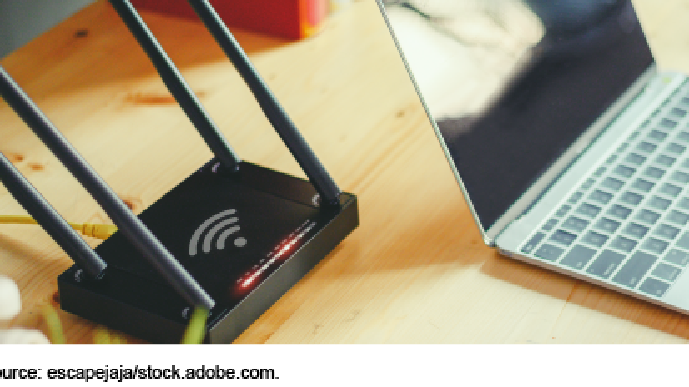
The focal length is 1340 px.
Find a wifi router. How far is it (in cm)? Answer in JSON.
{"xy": [216, 252], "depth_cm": 73.1}
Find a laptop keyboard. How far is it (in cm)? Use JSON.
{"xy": [666, 189], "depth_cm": 82.7}
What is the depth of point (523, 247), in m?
0.777
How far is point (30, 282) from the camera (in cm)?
74.2
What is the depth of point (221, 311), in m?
0.699
